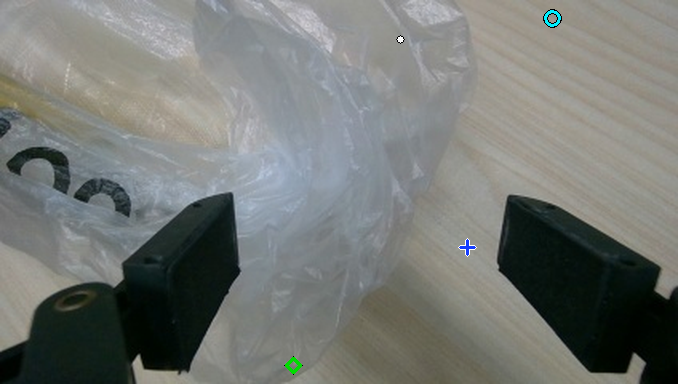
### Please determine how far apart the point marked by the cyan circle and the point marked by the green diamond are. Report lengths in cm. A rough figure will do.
19

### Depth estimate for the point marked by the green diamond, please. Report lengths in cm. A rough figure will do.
13

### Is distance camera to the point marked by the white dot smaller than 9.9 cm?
No.

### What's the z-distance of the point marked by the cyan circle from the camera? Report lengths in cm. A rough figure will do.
17

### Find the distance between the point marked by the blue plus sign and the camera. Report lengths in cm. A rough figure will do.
14

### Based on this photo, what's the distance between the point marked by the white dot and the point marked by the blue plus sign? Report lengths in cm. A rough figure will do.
10

